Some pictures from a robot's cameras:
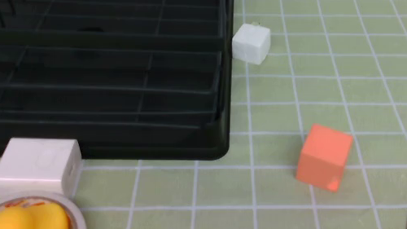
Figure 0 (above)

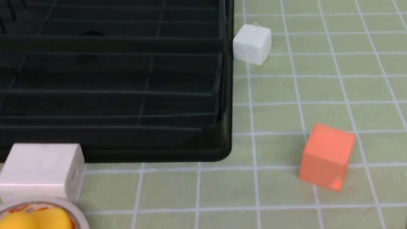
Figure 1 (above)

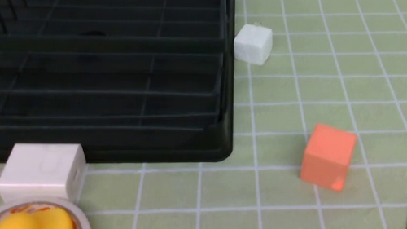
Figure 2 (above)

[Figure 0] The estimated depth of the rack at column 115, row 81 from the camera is 46.3 cm.
